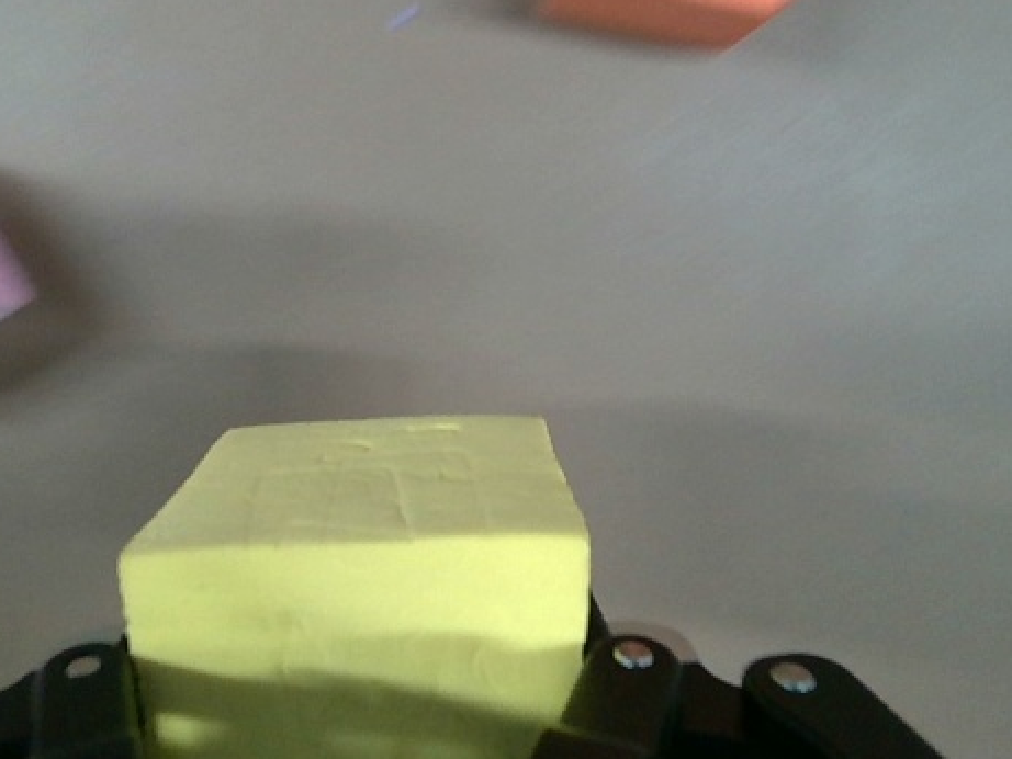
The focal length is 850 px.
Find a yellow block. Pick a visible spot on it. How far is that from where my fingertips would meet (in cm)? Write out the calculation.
Where the fingertips would meet: pixel (381, 567), depth ≈ 16.4 cm
Yellow block: pixel (356, 595), depth ≈ 10.9 cm
Ahead = object depth − fingertip depth = 10.9 − 16.4 = -5.5 cm
Right of the fingertips ≈ 0.0 cm
Down from the fingertips ≈ -1.6 cm
Total distance = √(ahead² + right² + down²) = √((-5.5)² + 0.0² + (-1.6)²) = 5.7 cm
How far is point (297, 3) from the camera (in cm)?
27.9
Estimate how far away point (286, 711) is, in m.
0.112
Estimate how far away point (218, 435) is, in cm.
28.9
